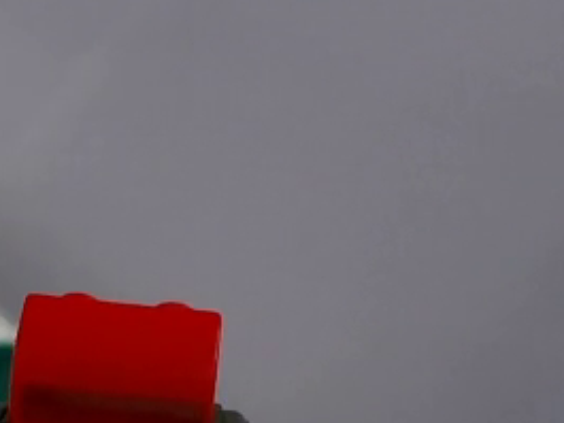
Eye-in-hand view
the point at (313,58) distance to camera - 0.488 meters
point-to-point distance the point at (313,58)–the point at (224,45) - 0.050 meters
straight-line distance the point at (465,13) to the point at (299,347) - 0.217 meters
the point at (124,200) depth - 0.519 meters
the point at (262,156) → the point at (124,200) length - 0.090 meters
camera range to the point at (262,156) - 0.506 meters
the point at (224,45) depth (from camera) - 0.488 meters
